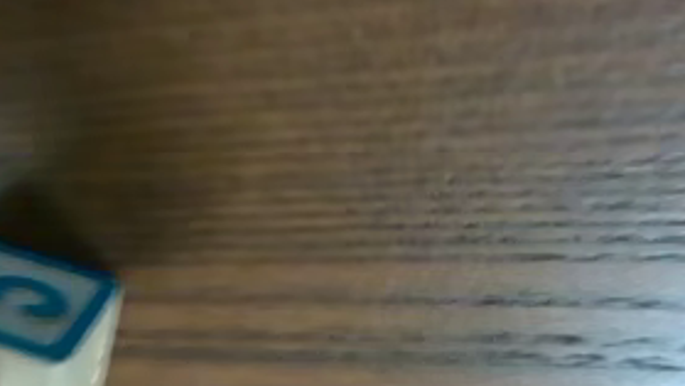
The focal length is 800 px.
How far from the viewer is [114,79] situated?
121 millimetres

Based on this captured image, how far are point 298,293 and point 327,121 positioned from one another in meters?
0.029

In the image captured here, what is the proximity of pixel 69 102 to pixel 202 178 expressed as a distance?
24mm

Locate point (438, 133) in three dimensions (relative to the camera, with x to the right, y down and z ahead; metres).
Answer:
(0.013, -0.008, 0.123)

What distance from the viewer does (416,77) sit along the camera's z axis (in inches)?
4.76

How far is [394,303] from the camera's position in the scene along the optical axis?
131mm

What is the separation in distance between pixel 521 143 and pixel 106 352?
7.3 cm

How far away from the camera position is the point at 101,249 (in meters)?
0.129

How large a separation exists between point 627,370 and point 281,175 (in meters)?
0.062

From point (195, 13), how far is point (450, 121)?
0.133 ft

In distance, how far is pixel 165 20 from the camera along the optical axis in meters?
0.119

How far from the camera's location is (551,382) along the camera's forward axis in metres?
0.134

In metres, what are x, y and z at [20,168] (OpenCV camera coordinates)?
(-0.053, -0.005, 0.126)

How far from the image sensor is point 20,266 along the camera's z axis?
0.396 feet

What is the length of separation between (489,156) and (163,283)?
2.17 inches

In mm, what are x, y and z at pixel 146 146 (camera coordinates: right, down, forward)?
(-31, -8, 124)

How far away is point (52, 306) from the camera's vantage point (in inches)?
4.33

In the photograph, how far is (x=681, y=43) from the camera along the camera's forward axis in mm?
119
